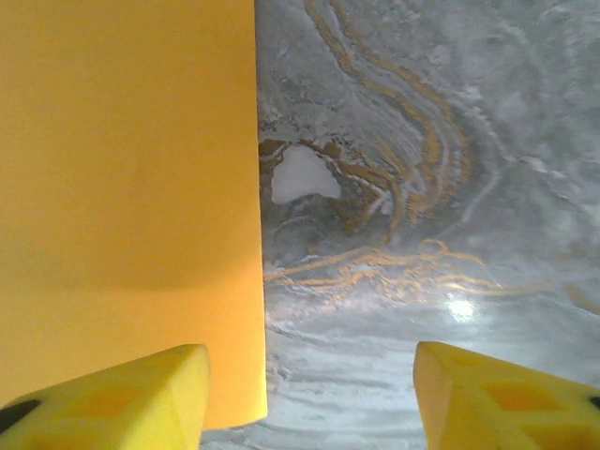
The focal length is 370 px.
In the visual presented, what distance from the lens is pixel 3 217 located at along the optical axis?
4.37 inches

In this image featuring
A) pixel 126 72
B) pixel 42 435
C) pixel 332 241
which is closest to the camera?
pixel 42 435

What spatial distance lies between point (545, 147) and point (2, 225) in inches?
6.80

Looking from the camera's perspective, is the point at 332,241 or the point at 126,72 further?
the point at 332,241

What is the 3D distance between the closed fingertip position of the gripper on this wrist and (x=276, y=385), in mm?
53

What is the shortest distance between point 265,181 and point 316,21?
48 mm

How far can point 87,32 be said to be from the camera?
98 millimetres

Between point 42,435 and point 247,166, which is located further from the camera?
point 247,166

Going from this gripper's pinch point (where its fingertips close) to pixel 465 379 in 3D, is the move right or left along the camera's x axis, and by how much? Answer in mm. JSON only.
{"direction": "right", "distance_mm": 29}

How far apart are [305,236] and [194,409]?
0.059 meters

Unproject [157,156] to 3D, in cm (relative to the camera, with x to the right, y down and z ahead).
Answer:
(-4.3, -2.0, 10.8)

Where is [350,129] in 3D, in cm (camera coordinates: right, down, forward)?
(1.4, -2.9, 11.2)

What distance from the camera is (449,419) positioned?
71 millimetres

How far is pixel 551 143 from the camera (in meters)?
0.118

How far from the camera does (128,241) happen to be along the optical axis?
115 mm

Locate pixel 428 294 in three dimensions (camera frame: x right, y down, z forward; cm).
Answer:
(4.4, 2.5, 13.1)

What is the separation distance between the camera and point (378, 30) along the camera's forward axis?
0.342 feet

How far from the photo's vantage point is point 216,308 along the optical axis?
0.123m

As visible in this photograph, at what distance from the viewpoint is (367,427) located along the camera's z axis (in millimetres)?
147

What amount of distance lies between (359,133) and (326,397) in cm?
9.9

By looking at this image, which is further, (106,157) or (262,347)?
(262,347)

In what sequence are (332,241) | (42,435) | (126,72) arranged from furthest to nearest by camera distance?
(332,241) > (126,72) > (42,435)

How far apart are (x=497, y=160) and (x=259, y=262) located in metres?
0.084

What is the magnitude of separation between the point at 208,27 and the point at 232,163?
1.48 inches

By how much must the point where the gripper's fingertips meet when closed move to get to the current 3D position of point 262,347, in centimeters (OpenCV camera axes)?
(-1.6, 0.9, 3.9)

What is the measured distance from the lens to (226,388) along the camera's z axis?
13.2cm

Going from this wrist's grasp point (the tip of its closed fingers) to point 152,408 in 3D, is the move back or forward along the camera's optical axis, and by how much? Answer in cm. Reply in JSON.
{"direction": "back", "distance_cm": 3.0}
